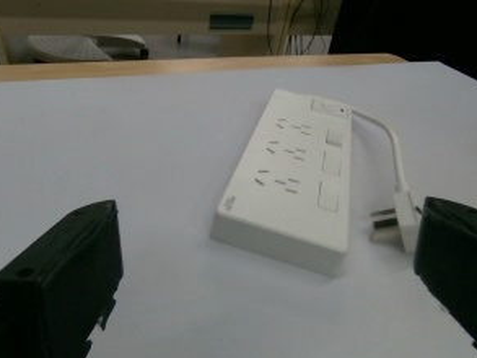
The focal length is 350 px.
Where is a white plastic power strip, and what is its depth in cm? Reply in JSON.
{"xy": [284, 207], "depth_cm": 23.5}
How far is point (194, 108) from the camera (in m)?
0.372
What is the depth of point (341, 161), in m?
0.289
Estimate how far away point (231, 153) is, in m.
0.317
